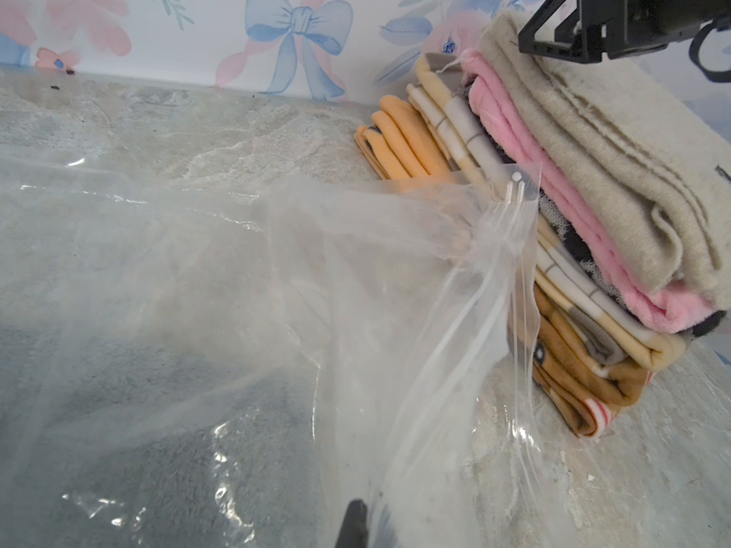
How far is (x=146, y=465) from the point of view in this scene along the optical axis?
221 mm

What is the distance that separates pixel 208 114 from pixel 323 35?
198 mm

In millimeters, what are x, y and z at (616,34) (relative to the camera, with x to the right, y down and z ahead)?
(172, -152, 268)

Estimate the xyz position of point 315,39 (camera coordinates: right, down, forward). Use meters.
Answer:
(-0.066, -0.289, 0.527)

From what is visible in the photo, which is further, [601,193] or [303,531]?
[601,193]

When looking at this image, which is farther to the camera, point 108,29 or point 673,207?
point 108,29

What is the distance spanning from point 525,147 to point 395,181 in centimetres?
14.8

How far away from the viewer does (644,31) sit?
267mm

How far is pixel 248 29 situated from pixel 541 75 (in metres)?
0.344

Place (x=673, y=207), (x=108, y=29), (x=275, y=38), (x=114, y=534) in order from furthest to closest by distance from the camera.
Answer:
1. (x=275, y=38)
2. (x=108, y=29)
3. (x=673, y=207)
4. (x=114, y=534)

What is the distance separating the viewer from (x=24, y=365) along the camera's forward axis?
232mm

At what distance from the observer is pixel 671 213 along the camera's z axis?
30.0 centimetres

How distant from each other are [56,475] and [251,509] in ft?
0.352

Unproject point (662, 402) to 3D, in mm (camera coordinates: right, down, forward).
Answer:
(344, 140, 428)

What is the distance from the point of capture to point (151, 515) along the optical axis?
207 mm

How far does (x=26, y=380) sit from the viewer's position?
0.744 ft

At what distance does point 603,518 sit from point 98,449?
1.256 feet

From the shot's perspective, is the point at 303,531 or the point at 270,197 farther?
the point at 270,197

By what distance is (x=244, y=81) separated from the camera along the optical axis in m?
0.522

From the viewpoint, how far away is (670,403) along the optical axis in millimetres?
433

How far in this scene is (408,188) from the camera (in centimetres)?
45.5

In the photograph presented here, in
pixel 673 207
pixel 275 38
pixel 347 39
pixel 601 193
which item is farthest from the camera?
pixel 347 39

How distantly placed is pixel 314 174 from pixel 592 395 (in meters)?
0.357
